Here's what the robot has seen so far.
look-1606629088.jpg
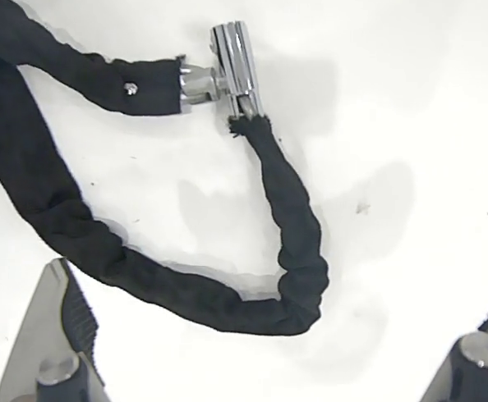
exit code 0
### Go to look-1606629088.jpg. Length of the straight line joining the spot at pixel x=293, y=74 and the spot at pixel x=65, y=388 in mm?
188

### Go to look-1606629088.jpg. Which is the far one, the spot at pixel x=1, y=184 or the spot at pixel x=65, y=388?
spot at pixel x=1, y=184

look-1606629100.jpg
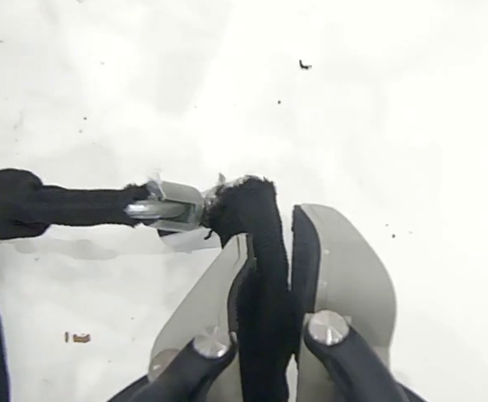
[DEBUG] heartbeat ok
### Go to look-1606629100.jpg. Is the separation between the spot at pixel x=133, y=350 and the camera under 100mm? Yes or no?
no

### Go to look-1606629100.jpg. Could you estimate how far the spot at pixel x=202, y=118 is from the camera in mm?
196

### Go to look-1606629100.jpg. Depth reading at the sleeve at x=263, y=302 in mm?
104

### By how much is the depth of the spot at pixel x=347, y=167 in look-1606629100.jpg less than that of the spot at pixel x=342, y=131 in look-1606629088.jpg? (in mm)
48

